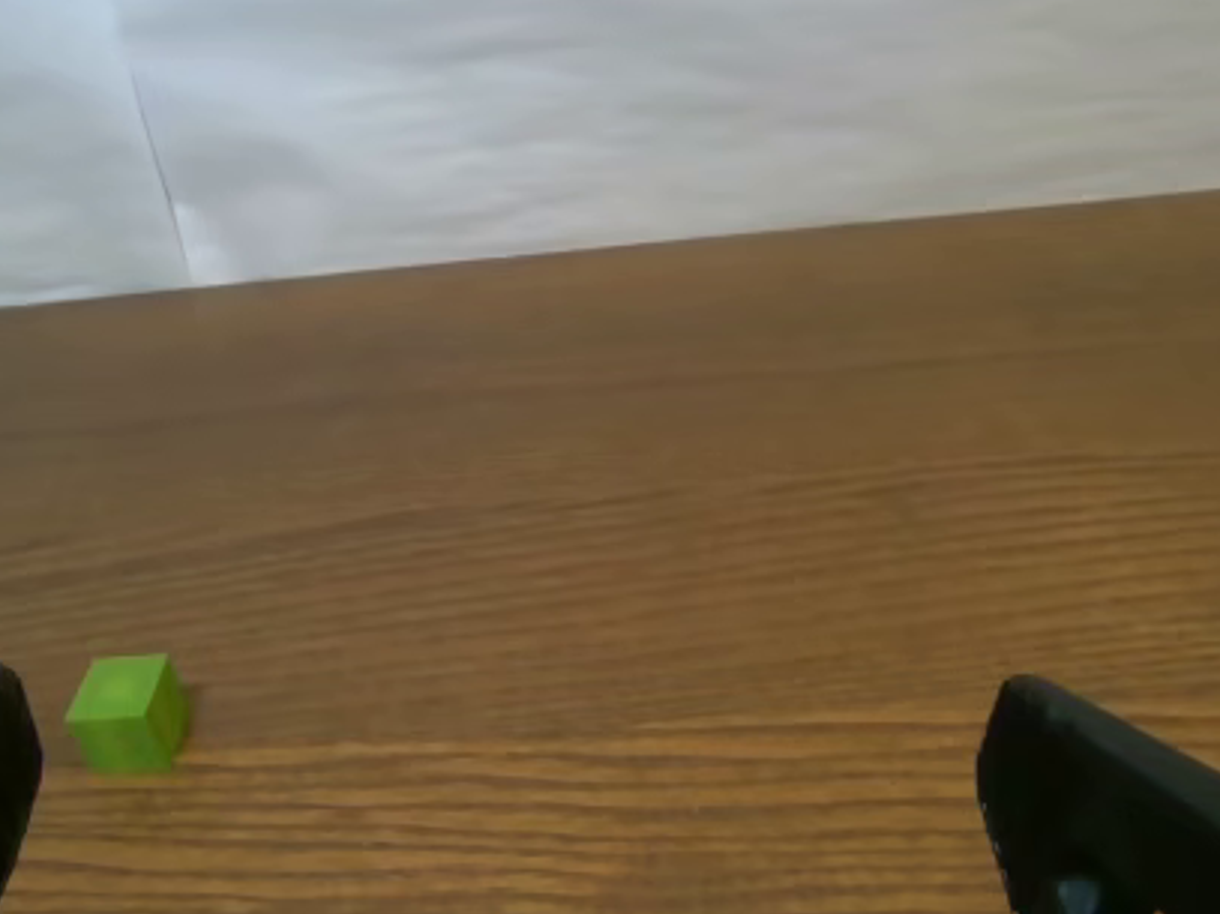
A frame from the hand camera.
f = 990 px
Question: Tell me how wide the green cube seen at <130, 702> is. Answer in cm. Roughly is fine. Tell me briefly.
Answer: My estimate is 4 centimetres.

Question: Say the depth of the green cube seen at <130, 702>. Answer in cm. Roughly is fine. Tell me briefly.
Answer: It's roughly 32 centimetres from the lens.

